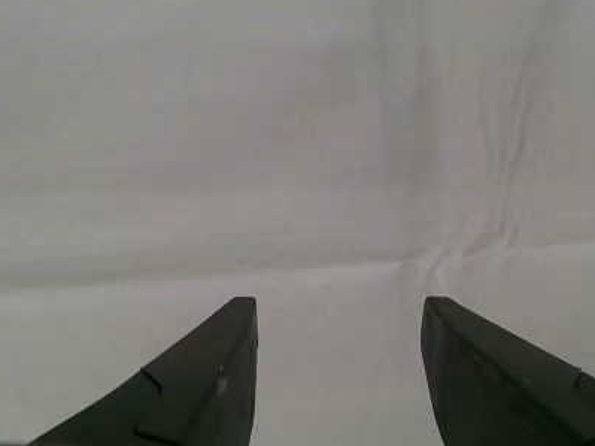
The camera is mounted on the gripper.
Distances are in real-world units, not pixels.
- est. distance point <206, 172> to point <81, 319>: 93 mm.
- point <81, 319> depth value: 262 mm.
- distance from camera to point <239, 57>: 318 mm.
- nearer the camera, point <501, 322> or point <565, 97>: Point <501, 322>.
